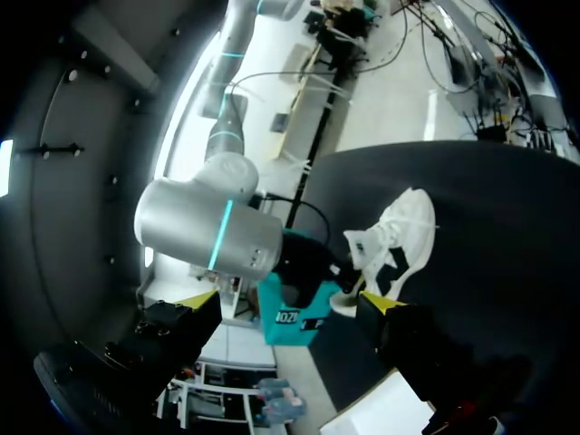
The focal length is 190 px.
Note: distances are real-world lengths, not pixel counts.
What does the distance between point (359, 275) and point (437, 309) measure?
0.533 feet

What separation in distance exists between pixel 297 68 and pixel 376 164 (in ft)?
11.568

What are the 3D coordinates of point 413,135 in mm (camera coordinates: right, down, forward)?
(1009, -721, 1220)

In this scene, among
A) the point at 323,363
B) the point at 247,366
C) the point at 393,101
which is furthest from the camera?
the point at 247,366

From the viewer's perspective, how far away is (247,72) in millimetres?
2555

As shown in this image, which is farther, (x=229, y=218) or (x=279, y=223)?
(x=279, y=223)

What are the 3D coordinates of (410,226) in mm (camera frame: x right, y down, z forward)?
(202, 5, 278)

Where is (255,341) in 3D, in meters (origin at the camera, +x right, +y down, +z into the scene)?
(-0.622, 2.045, 2.820)

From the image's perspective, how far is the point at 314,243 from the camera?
280 mm

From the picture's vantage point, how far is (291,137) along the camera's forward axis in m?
3.110

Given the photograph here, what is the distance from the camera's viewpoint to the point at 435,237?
10.98 inches

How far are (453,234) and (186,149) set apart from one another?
342.2cm

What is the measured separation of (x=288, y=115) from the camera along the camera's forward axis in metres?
2.605

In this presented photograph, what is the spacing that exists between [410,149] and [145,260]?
3548mm

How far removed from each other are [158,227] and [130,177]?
11.132 ft

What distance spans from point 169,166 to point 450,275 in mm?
3566

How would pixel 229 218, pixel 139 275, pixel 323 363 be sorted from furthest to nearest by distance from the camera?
pixel 139 275 > pixel 323 363 > pixel 229 218

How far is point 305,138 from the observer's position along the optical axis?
3.168m

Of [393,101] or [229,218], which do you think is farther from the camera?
[393,101]

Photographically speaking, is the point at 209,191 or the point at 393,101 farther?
the point at 393,101

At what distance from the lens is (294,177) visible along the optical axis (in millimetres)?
3263

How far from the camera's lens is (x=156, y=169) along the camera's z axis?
223.8 centimetres

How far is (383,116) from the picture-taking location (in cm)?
163.0
